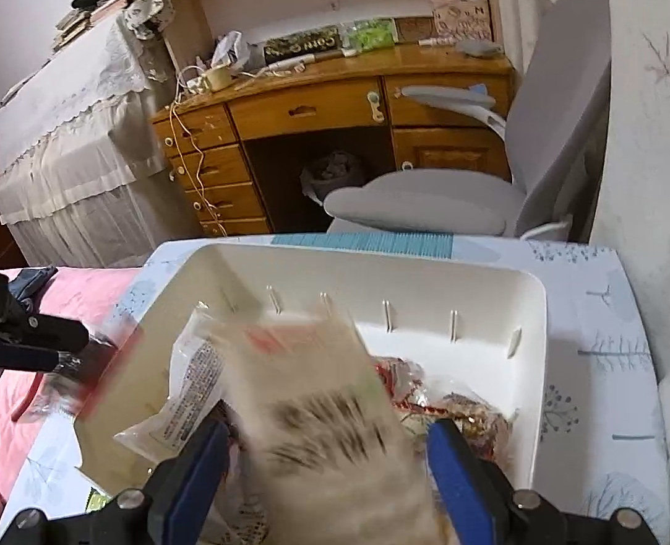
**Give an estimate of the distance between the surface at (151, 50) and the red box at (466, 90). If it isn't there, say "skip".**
skip

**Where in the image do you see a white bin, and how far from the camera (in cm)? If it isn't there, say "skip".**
(537, 295), 24.0 centimetres

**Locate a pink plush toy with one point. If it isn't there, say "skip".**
skip

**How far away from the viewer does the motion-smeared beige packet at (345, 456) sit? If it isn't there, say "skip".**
10.2 centimetres

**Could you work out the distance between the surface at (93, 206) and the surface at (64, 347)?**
161.5 centimetres

